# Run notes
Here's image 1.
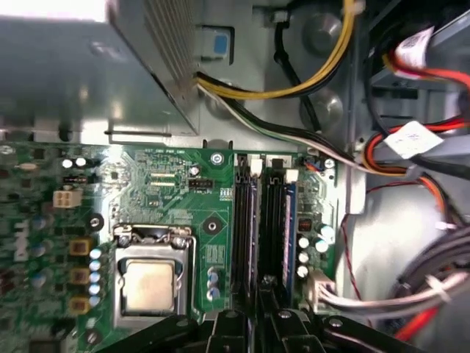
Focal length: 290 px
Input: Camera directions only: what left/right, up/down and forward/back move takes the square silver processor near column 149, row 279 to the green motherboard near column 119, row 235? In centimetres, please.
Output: 1.9 cm left, 2.7 cm up, 0.1 cm forward.
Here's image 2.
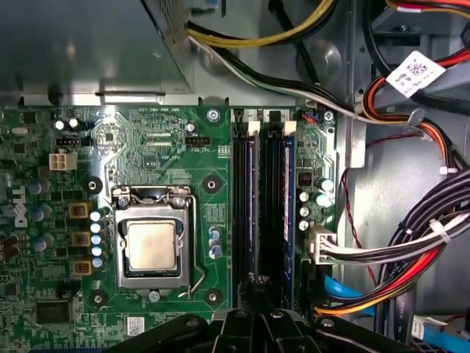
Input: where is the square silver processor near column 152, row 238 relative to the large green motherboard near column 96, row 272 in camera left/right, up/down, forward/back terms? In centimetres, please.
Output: 3.9 cm right, 2.4 cm up, 0.6 cm back.
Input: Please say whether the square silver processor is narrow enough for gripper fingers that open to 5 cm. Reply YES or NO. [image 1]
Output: YES.
